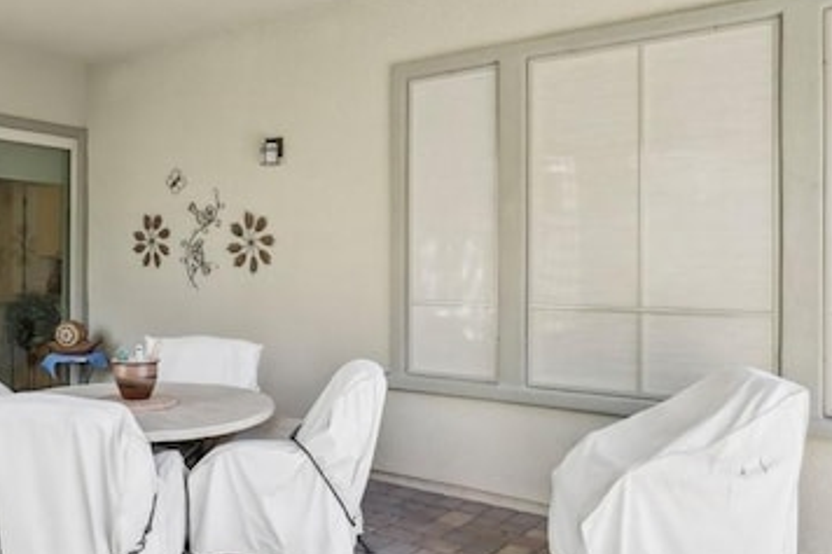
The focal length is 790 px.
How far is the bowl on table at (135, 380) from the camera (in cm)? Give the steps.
Edges: (113, 377), (157, 377)
Actual span ≈ 19.2 cm
Apparent span = 157 − 113 = 44 px
Distance = focal length × actual span / apparent span = 790 × 19.2 / 44 = 344.7 cm
